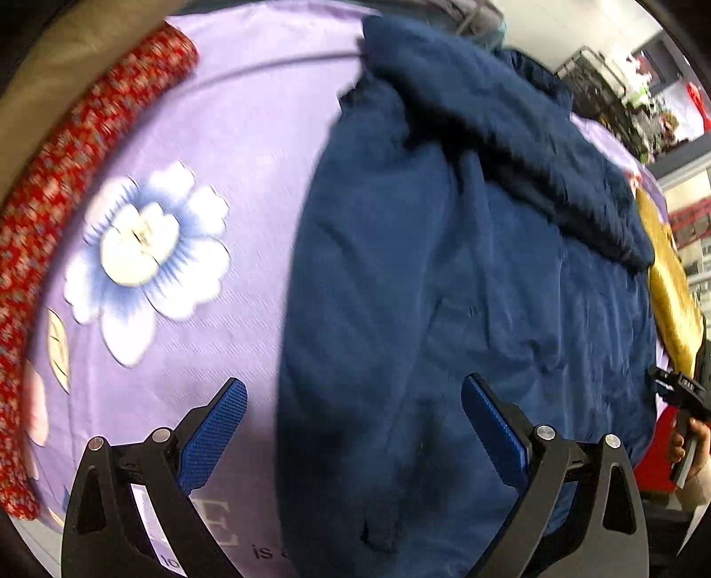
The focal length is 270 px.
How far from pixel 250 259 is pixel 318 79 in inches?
8.15

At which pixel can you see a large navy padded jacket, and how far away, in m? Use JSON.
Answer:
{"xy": [444, 289], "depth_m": 0.184}

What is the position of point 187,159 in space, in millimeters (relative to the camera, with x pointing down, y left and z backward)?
(-122, 147, -183)

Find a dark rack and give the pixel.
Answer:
(613, 98)

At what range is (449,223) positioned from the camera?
193mm

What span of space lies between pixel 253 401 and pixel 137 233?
16.2 cm

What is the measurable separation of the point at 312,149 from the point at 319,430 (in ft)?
0.67

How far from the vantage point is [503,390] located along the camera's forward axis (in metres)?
0.18

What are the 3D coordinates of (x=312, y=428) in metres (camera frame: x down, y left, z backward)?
(0.076, 0.025, -0.146)

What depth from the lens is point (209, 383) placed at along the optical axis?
0.505 feet

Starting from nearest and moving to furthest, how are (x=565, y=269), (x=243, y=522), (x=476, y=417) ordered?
(x=476, y=417) → (x=243, y=522) → (x=565, y=269)

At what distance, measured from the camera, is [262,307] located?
17.0 cm

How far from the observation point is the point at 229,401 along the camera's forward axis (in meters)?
0.10

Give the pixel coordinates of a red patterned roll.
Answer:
[66, 169]

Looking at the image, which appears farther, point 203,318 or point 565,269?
point 565,269

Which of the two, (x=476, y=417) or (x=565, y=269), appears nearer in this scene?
(x=476, y=417)

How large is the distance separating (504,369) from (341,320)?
136 millimetres

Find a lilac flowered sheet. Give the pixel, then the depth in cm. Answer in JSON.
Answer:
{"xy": [213, 177], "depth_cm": 17.9}

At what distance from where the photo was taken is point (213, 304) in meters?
0.16

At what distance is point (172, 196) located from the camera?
0.18 meters

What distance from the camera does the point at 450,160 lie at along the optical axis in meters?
0.20
